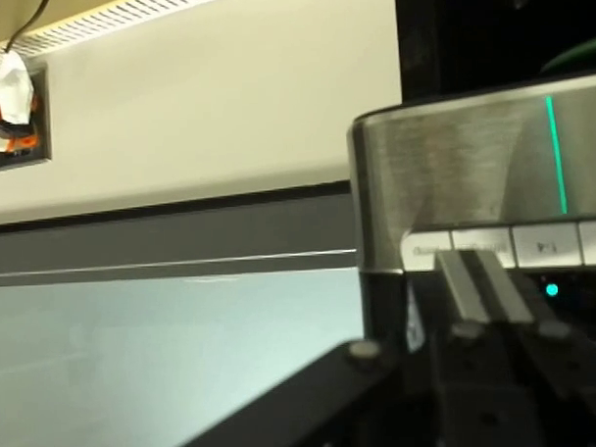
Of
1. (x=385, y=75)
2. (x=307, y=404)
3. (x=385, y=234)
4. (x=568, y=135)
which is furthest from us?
(x=385, y=75)

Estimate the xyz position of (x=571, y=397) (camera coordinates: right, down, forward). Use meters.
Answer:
(0.042, 0.027, 0.108)

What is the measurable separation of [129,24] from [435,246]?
706 millimetres

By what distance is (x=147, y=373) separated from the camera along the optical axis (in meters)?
0.95

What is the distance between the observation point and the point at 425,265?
7.60 inches

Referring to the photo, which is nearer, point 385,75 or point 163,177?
point 385,75

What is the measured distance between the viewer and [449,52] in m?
0.25

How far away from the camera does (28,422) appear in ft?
3.64

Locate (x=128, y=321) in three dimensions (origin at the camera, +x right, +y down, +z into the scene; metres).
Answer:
(-0.222, 0.129, 0.965)

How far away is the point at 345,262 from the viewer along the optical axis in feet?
2.17

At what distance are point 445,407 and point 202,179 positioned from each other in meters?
0.69

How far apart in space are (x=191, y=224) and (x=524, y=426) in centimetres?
68.9

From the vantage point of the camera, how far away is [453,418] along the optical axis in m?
0.10

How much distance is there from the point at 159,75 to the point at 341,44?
0.23m

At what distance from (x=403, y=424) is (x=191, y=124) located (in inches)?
26.93

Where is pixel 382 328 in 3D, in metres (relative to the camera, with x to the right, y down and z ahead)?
(0.025, 0.030, 0.206)

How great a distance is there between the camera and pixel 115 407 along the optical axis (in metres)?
0.99

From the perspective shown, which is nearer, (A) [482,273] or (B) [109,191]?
(A) [482,273]

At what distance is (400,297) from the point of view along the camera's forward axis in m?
0.20

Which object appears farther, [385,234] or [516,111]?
[385,234]

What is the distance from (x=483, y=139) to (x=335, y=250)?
48.6cm

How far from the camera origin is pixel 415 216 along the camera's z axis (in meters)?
0.20

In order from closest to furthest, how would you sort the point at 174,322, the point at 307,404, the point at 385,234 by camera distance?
1. the point at 307,404
2. the point at 385,234
3. the point at 174,322
